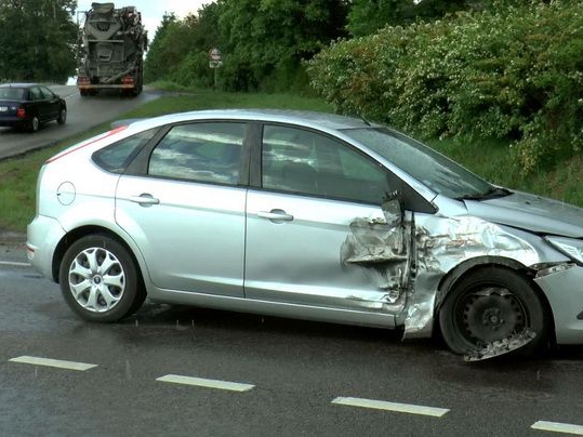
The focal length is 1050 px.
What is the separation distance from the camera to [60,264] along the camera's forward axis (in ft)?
26.7

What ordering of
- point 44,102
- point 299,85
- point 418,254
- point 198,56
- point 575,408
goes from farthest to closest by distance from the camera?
1. point 198,56
2. point 299,85
3. point 44,102
4. point 418,254
5. point 575,408

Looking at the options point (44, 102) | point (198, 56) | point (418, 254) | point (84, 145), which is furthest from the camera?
point (198, 56)

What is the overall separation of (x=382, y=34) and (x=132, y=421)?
611 inches

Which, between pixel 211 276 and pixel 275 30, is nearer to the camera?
pixel 211 276

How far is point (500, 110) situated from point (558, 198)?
6.83ft

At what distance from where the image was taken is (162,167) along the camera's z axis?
7.87 meters

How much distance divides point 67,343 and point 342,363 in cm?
200

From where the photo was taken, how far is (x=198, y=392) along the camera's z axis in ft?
20.3

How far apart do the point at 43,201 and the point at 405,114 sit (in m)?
10.1

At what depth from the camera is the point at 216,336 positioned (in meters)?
7.64

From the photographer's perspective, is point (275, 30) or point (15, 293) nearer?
point (15, 293)

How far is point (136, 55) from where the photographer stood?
1750 inches

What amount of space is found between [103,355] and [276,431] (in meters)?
2.05

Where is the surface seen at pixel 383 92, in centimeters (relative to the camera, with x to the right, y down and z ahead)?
(164, -225, 1869)

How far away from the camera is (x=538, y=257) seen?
21.8 feet

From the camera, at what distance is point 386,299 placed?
6999mm

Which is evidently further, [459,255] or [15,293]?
[15,293]

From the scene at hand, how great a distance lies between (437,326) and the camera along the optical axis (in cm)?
718

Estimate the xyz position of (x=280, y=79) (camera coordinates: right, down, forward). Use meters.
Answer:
(-0.53, -6.88, 51.92)

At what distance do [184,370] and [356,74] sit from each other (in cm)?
1310

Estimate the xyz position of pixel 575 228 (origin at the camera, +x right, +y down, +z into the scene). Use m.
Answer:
(1.87, 0.07, 6.83)

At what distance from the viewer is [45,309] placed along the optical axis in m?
8.59
